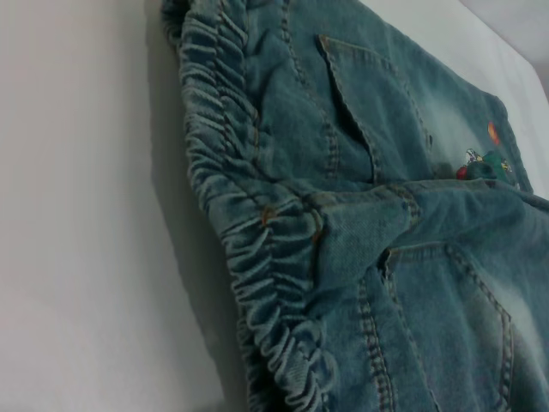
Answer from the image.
the point at (274, 222) z distance from camera	0.200 meters
depth reading for the point at (307, 227)	0.207 meters
lens-to-gathered waist near (250, 223) distance	0.195 meters
